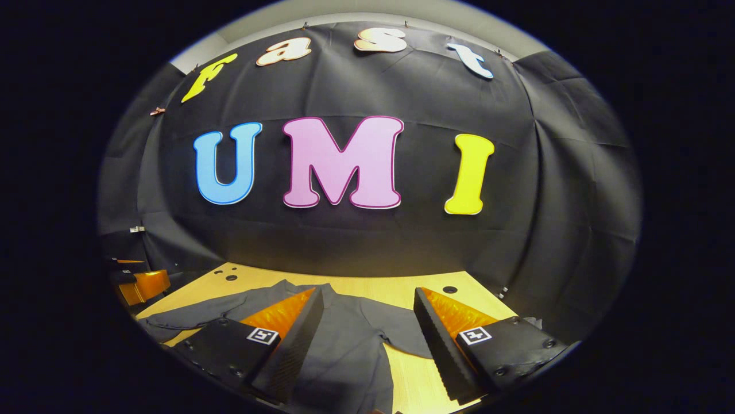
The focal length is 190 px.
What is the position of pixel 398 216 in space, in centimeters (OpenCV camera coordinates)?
(9.8, 1.7, 59.0)

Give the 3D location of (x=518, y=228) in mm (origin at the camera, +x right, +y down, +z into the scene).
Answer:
(691, 86, 636)

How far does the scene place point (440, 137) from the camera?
0.510 metres

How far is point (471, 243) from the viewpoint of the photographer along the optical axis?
2.125ft

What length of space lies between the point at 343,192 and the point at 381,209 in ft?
0.437

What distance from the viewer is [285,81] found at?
408 millimetres

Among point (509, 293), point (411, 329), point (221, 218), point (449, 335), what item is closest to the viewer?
point (449, 335)

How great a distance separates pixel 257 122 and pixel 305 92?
185 millimetres

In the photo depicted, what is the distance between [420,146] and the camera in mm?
516

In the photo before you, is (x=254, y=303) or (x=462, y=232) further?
(x=462, y=232)

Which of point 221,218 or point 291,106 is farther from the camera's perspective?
point 221,218

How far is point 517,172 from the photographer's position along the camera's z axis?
557mm

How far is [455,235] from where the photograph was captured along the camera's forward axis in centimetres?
63.1

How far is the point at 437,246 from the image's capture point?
644 mm

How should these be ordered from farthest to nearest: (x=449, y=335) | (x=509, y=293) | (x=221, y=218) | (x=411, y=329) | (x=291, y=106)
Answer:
(x=509, y=293) → (x=221, y=218) → (x=291, y=106) → (x=411, y=329) → (x=449, y=335)

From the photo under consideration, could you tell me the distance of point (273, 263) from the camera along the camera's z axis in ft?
2.120

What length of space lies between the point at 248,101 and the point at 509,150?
3.184 feet

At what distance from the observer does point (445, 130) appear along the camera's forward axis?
50.4cm

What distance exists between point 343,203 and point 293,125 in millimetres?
318

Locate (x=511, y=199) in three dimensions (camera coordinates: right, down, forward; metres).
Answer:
(0.589, -0.059, 0.592)

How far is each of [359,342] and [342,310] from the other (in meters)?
0.154

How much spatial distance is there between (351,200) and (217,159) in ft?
1.697
